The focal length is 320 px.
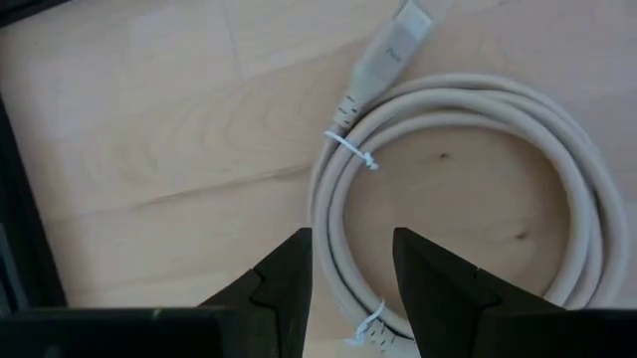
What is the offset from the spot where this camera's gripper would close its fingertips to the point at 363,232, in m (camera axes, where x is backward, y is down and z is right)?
(-0.047, 0.005, 0.010)

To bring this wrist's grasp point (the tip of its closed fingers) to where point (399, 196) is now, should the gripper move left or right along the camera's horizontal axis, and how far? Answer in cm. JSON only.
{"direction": "right", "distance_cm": 2.6}

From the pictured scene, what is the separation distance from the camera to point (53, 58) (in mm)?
176

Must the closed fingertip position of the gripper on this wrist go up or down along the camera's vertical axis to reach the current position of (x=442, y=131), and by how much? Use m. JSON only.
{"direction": "up", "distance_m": 0.041}

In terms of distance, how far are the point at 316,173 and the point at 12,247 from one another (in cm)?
18.3

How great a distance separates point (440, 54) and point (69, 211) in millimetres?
222

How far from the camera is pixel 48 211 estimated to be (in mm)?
195

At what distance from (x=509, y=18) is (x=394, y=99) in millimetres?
55

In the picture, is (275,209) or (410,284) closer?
(410,284)

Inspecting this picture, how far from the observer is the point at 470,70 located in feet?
0.445

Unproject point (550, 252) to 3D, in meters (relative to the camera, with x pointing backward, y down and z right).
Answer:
(-0.141, 0.031, 0.101)

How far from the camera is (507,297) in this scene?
61mm

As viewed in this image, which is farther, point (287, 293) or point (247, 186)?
point (247, 186)

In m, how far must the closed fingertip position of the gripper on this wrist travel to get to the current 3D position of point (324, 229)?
0.042

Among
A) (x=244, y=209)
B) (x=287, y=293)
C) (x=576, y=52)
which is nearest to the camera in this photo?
(x=287, y=293)

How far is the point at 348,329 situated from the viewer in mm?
167

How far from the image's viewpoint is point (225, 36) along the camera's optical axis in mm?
155

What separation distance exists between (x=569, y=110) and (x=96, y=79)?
0.230m

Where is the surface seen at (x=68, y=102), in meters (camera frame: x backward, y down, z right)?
(-0.179, -0.044, -0.143)

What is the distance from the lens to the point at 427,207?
149mm

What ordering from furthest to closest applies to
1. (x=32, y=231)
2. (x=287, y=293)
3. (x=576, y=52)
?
(x=32, y=231)
(x=576, y=52)
(x=287, y=293)

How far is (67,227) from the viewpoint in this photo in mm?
194

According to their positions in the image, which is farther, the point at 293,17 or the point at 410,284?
the point at 293,17

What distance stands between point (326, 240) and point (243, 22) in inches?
4.34

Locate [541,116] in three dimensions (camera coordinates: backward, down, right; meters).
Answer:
(-0.132, -0.027, 0.091)

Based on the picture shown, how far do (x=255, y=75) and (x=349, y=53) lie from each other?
46mm

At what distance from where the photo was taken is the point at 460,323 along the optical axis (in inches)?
2.52
